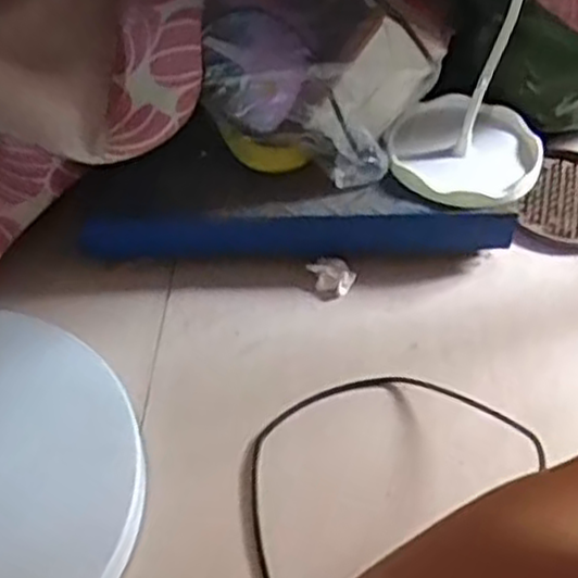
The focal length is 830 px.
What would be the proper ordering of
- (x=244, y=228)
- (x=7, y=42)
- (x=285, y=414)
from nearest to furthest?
(x=7, y=42) → (x=285, y=414) → (x=244, y=228)

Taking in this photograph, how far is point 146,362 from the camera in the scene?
2.387 ft

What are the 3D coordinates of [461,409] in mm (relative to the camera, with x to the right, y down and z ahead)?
(141, 98, 681)

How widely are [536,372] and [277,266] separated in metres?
0.26

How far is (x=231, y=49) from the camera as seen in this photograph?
0.71 metres

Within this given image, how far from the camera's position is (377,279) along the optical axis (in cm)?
81.8

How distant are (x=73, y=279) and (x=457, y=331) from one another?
1.183 ft

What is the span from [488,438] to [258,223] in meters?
0.28

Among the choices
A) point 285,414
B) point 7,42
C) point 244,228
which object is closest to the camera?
point 7,42

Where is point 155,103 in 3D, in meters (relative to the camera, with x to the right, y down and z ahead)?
(-0.114, -0.159, 0.709)

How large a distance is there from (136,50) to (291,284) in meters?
0.26

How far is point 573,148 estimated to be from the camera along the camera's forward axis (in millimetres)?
950

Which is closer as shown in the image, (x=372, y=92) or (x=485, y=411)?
(x=485, y=411)

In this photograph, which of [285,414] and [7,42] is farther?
[285,414]

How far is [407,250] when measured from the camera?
2.641ft

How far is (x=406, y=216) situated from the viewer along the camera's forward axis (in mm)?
768

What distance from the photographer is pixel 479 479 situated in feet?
2.14

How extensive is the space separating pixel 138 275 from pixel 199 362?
0.11 meters

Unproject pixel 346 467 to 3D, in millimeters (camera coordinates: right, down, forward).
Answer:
(46, 143, 671)

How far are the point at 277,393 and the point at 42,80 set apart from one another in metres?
0.32

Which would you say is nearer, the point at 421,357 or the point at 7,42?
the point at 7,42

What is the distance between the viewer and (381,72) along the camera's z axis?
721 mm

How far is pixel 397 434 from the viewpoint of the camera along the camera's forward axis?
0.70 meters
